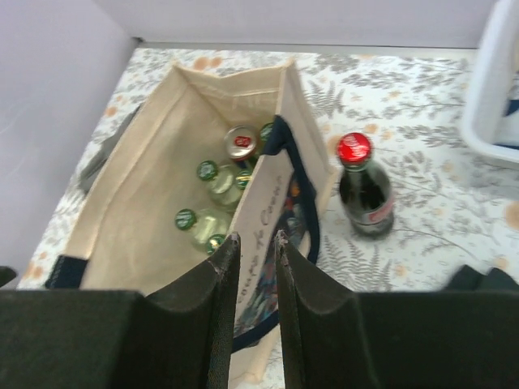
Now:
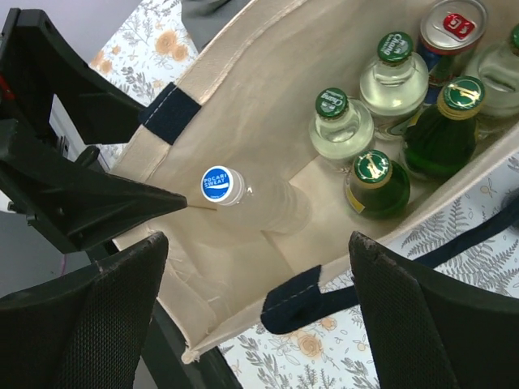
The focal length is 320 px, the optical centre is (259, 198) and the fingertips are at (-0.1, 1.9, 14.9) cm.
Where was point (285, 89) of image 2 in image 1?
[154, 224]
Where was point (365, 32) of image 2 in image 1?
[189, 168]
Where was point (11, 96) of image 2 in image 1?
out of view
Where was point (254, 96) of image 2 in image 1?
[130, 237]
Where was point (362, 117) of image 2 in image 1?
[218, 217]
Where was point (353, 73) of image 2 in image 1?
[204, 192]
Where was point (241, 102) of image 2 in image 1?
[121, 245]
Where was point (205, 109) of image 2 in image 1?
[93, 261]
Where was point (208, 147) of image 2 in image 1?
[112, 285]
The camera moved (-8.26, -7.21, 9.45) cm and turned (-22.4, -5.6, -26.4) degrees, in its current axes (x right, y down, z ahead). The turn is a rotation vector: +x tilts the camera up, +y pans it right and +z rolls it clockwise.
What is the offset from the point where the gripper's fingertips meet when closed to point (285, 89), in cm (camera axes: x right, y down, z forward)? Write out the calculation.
Same point in image 1: (154, 224)
Lens distortion: small
Without the rotation = (154, 224) rotated by (22.4, 5.6, 26.4) degrees = (210, 55)
Disparity in x = 210 - 285 = -75 px
Pixels from centre = 210 - 259 = -49 px
Depth = (focal length * move right - pixels from centre * move ahead) / disparity = (320 * (-8.26) - (-49) * 9.45) / (-75) = (-2643.2 - (-463.05)) / (-75) = -2180.15 / (-75) = 29.1 cm
Right of the camera = (x - centre x) * depth / focal length = (285 - 259) * 29.1 / 320 = 2.4 cm
Down from the camera = (y - centre y) * depth / focal length = (89 - 198) * 29.1 / 320 = -9.9 cm
From the fingertips = (right, down, depth) - fingertips = (2.4, -9.9, 29.1) - (-0.1, 1.9, 14.9) = (2.5, -11.8, 14.2) cm
Would closing now pinch that exact spot? no
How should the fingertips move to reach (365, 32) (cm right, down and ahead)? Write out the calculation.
Same point in image 1: (189, 168)
Lens distortion: small
Without the rotation = (189, 168) rotated by (22.4, 5.6, 26.4) degrees = (267, 10)
Disparity in x = 267 - 365 = -98 px
Pixels from centre = 267 - 259 = 8 px
Depth = (focal length * move right - pixels from centre * move ahead) / disparity = (320 * (-8.26) - 8 * 9.45) / (-98) = (-2643.2 - 75.6) / (-98) = -2718.8 / (-98) = 27.7 cm
Right of the camera ~ 9.3 cm
Down from the camera ~ -14.5 cm
From the fingertips = (right, down, depth) - fingertips = (9.3, -14.5, 27.7) - (-0.1, 1.9, 14.9) = (9.4, -16.4, 12.8) cm
Would closing now pinch that exact spot? no
